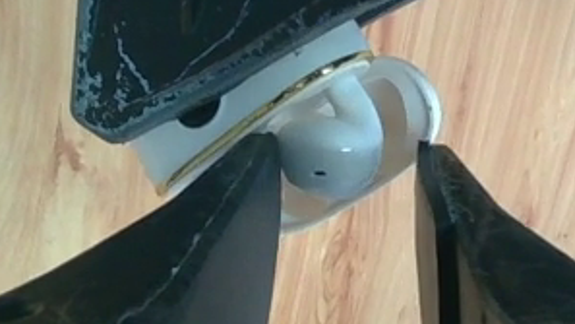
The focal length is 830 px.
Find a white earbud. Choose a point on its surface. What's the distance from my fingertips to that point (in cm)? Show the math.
Where the fingertips would meet: pixel (343, 152), depth ≈ 14.9 cm
White earbud: pixel (332, 144), depth ≈ 14.3 cm
Forward = object depth - fingertip depth = 14.3 - 14.9 = -0.6 cm
Right of the fingertips ≈ -0.2 cm
Down from the fingertips ≈ -0.2 cm
Distance = sqrt(forward^2 + right^2 + down^2) = sqrt((-0.6)^2 + (-0.2)^2 + (-0.2)^2) = 0.7 cm
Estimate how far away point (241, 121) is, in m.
0.142
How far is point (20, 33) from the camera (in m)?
0.277
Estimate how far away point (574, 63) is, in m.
0.558
